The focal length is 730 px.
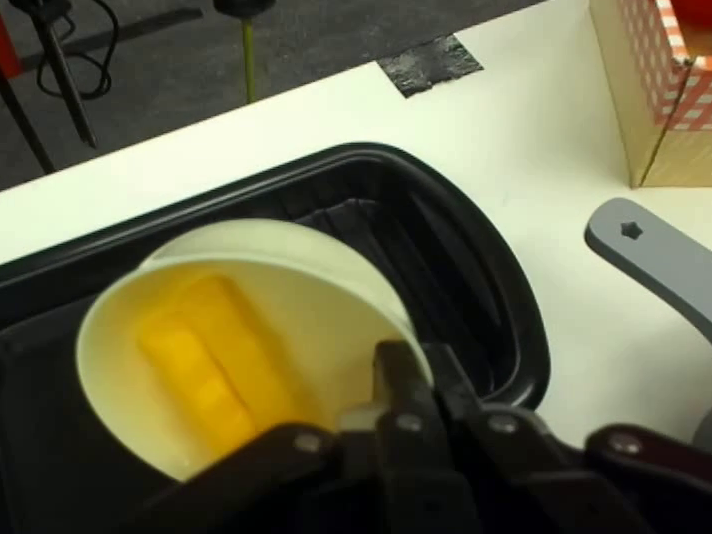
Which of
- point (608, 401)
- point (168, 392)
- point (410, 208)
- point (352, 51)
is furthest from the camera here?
point (352, 51)

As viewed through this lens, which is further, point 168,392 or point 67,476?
point 67,476

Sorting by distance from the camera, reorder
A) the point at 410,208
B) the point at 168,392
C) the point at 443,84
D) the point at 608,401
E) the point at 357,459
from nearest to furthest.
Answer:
the point at 357,459 < the point at 168,392 < the point at 608,401 < the point at 410,208 < the point at 443,84

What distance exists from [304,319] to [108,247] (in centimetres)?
17.9

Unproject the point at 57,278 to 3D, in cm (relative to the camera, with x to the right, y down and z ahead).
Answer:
(-13.7, 0.5, 32.5)

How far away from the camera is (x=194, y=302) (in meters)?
0.175

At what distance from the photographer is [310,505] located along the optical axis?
0.384 feet

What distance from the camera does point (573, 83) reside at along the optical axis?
16.22 inches

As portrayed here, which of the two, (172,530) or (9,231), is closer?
(172,530)

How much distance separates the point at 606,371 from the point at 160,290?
219 millimetres

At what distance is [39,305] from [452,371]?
0.795 feet

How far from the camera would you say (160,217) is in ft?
1.096

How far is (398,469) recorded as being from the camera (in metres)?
0.108

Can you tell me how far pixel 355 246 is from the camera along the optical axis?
353mm

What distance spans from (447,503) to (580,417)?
0.753ft

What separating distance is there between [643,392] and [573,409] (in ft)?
0.099

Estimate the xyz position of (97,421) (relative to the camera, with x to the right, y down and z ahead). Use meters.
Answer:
(-0.111, 0.067, 0.304)

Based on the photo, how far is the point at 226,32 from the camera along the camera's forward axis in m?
1.584

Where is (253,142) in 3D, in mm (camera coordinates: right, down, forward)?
(-55, -67, 393)

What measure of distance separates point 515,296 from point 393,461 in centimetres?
20.3

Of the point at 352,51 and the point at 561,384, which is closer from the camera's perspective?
the point at 561,384

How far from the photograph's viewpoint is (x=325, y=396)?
0.192 metres

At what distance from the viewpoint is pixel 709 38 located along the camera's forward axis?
34.4 cm
